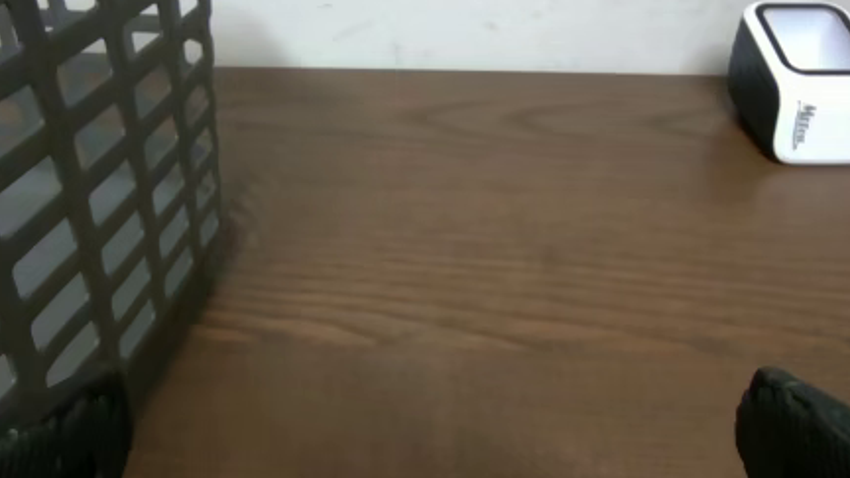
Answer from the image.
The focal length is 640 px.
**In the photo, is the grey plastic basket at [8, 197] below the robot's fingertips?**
No.

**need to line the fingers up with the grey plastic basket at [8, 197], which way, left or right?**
Left.

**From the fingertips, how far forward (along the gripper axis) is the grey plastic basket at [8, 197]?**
About 0.095 metres.

